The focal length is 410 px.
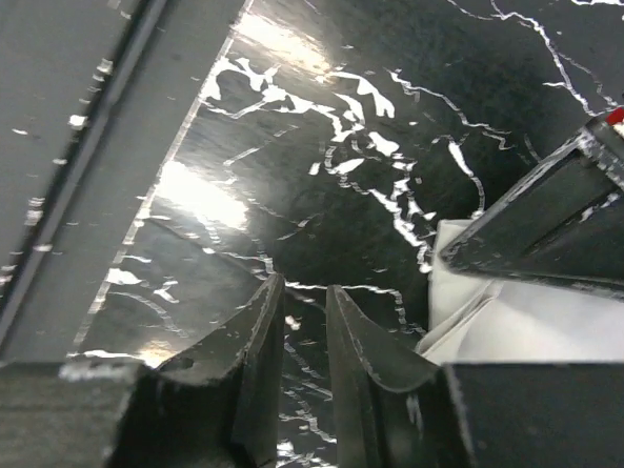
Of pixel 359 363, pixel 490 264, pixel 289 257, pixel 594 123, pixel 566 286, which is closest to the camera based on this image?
pixel 359 363

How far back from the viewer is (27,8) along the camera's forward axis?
182 millimetres

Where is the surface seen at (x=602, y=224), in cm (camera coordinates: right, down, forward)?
(10.5, -0.3, 14.9)

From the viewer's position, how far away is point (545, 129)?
0.207 meters

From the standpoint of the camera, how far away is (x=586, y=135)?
0.135 meters

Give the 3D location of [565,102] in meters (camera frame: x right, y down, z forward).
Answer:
(0.127, -0.066, 0.206)

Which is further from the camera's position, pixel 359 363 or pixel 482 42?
pixel 482 42

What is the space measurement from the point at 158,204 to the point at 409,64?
0.139m

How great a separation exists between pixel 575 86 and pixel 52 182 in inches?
10.20

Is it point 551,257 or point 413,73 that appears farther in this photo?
point 413,73

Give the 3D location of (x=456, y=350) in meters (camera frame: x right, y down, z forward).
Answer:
(0.074, 0.060, 0.211)

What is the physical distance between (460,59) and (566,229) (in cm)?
9.7

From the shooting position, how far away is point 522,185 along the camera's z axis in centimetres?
16.1

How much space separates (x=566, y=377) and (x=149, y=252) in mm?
194

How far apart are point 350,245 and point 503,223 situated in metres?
0.070

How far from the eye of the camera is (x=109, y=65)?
0.188 m

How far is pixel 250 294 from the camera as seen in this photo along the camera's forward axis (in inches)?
8.08

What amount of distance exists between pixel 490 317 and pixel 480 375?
199 mm

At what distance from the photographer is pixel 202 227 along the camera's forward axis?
0.200 metres

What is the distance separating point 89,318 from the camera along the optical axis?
0.657ft

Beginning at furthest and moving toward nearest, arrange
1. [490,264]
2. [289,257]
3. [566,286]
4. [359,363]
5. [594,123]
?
1. [289,257]
2. [490,264]
3. [566,286]
4. [594,123]
5. [359,363]

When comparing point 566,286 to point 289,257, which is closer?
point 566,286

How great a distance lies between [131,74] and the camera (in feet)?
0.632
